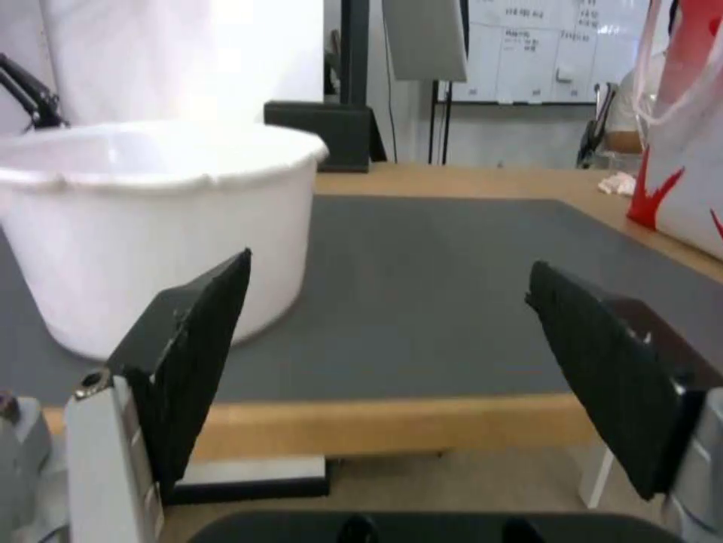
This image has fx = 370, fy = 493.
<question>Farther one, the point at (169, 479) or the point at (251, 109)?</question>
<answer>The point at (251, 109).</answer>
<question>what depth is the point at (234, 363) at</question>
<answer>251 mm.</answer>
<question>The point at (234, 363) is how far from the bowl at (159, 227)?</question>
<answer>85 mm.</answer>
<question>Estimate how far the point at (44, 278) lies from the point at (251, 109) in the physical scene.</question>
<answer>637 mm.</answer>
<question>What's the camera-distance offset of the point at (563, 32) beyond the bowl at (159, 227)?</question>
<answer>2670 mm.</answer>
<question>What is the depth value of the point at (168, 460)?</question>
<answer>83 mm.</answer>
<question>What distance is the point at (44, 278) from the camera at?</question>
<answer>222 mm.</answer>
<question>Say the depth of the point at (518, 72).</question>
<answer>2903 mm.</answer>
